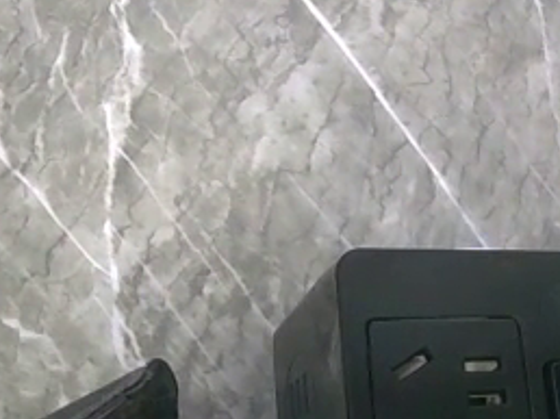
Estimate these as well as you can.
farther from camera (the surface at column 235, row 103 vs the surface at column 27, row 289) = The surface at column 235, row 103.
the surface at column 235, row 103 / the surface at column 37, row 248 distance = 7.1 cm.
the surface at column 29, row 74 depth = 25.2 cm.
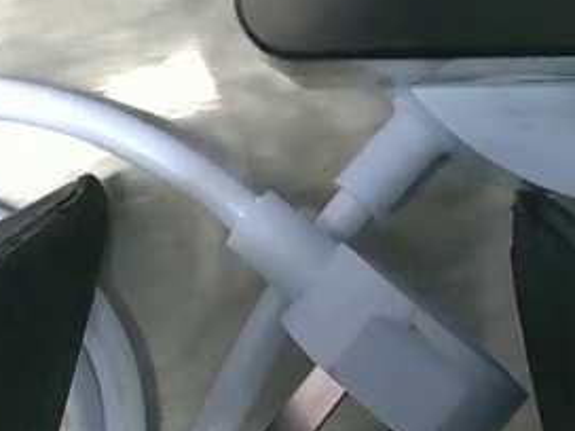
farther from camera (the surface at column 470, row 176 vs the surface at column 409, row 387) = The surface at column 470, row 176.
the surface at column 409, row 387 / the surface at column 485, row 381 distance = 1.1 cm.
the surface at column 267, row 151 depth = 15.6 cm.
